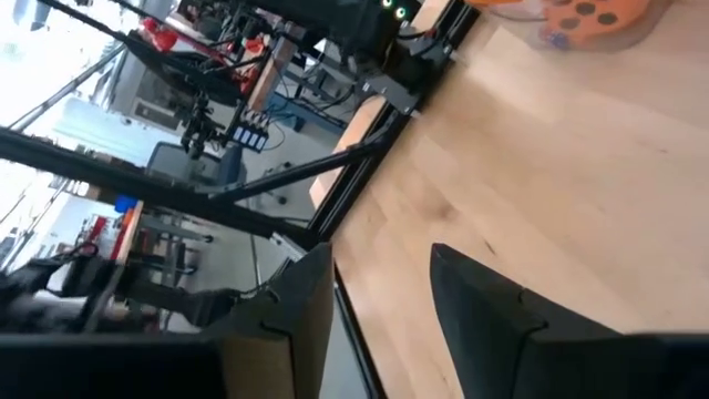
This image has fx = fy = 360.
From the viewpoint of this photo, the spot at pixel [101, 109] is 431 cm away.
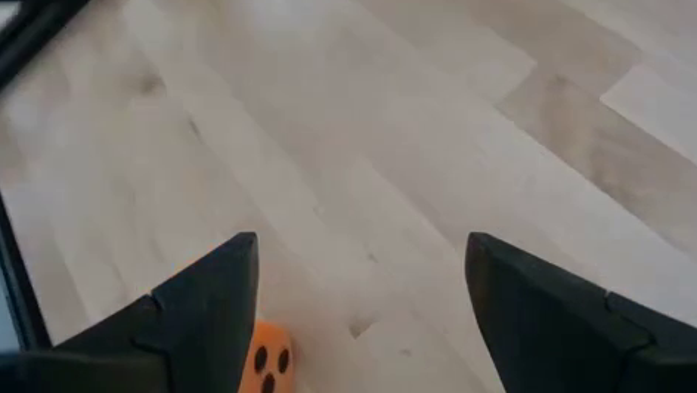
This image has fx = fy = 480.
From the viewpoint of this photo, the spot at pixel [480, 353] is 31 cm away.
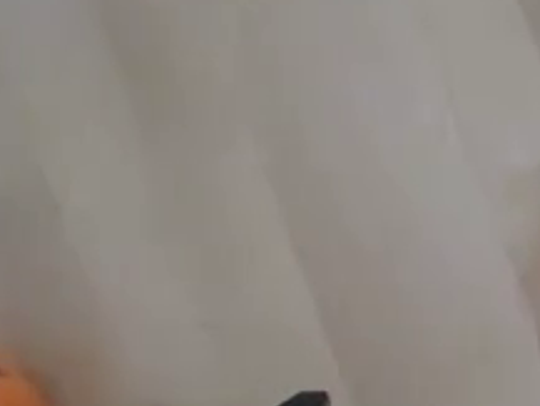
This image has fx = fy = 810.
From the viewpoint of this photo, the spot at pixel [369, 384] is 37 cm away.
